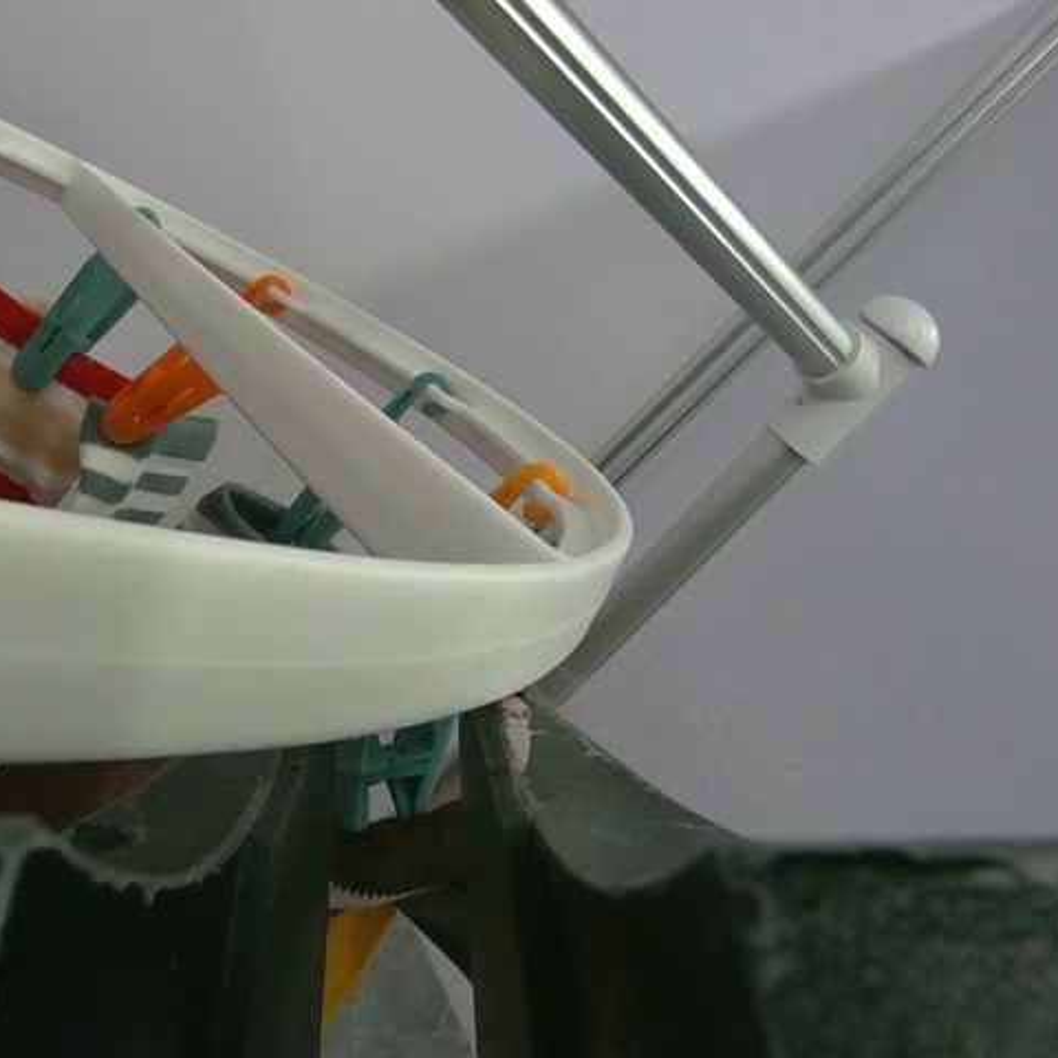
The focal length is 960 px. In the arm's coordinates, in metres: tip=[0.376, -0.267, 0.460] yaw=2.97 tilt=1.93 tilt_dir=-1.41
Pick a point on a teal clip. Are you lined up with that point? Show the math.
Teal clip: at (95, 298)
Where the gripper would land if lowered straight down: (399, 651)
Error right in the image ≈ -0.097 m
Error up in the image ≈ 0.207 m
Image right, in the arm's axes = (cos(yaw), sin(yaw)) = (cos(2.97), sin(2.97)) = (-0.985, 0.171)
Image up, in the arm's axes = (-sin(yaw), cos(yaw)) = (-0.171, -0.985)
Move = error right × image right + error up × image up = -0.097 × (-0.985, 0.171) + 0.207 × (-0.171, -0.985) = (0.060, -0.220) m
New position = tip + move = (0.376, -0.267) + (0.060, -0.220) = (0.436, -0.487) m
Distance to move = √(0.060² + (-0.220)²) = 0.228 m
Lined up (within 0.02 m)? 0.228 ≥ 0.02, so no
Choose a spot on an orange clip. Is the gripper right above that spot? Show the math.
Orange clip: at (173, 386)
Where the gripper would land if lowered straight down: (399, 651)
Error right in the image ≈ -0.058 m
Error up in the image ≈ 0.180 m
Image right, in the arm's axes = (cos(yaw), sin(yaw)) = (cos(2.97), sin(2.97)) = (-0.985, 0.171)
Image up, in the arm's axes = (-sin(yaw), cos(yaw)) = (-0.171, -0.985)
Move = error right × image right + error up × image up = -0.058 × (-0.985, 0.171) + 0.180 × (-0.171, -0.985) = (0.026, -0.187) m
New position = tip + move = (0.376, -0.267) + (0.026, -0.187) = (0.402, -0.454) m
Distance to move = √(0.026² + (-0.187)²) = 0.189 m
Lined up (within 0.02 m)? 0.189 ≥ 0.02, so no
